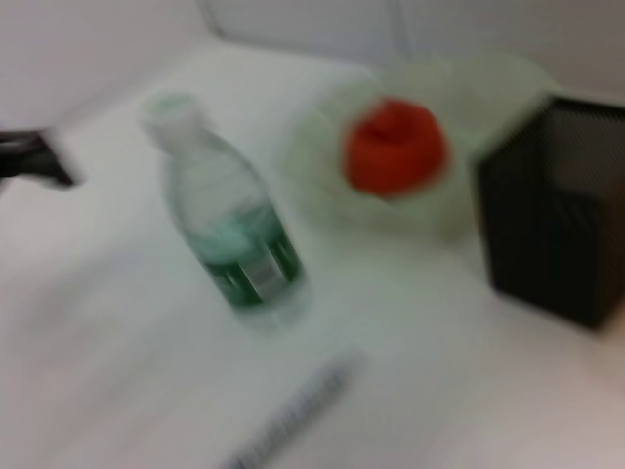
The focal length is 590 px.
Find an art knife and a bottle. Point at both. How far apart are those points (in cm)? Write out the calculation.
Art knife: pixel (294, 411), depth ≈ 34.9 cm
Bottle: pixel (231, 232), depth ≈ 35.5 cm
Difference across the image ≈ 11.2 cm
Depth difference = 35.5 − 34.9 = 0.6 cm
Straight-line distance = √(difference across the image² + depth difference²) = √(11.2² + 0.6²) = 11.2 cm
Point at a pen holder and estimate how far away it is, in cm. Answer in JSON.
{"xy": [557, 220], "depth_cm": 30.0}
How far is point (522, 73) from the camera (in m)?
0.491
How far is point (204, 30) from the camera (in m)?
0.859
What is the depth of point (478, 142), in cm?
47.6
